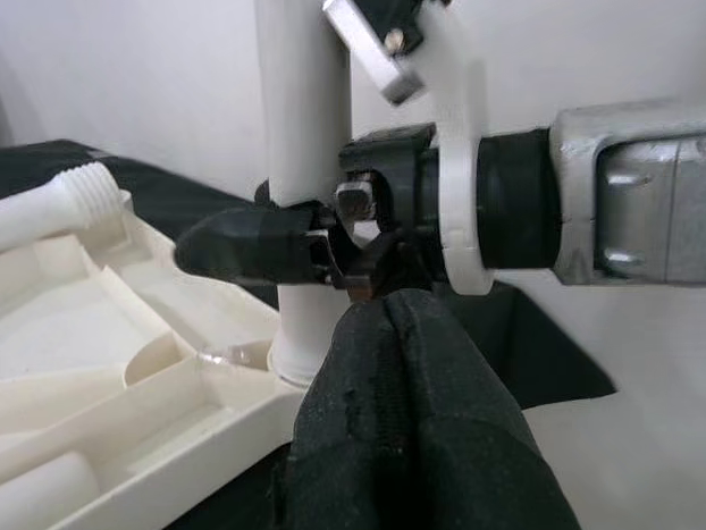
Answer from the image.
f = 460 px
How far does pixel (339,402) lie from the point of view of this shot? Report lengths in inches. 2.5 inches
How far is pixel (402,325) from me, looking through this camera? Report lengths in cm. 7.8 centimetres
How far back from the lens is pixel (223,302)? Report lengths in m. 0.314 metres
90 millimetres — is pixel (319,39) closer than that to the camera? No
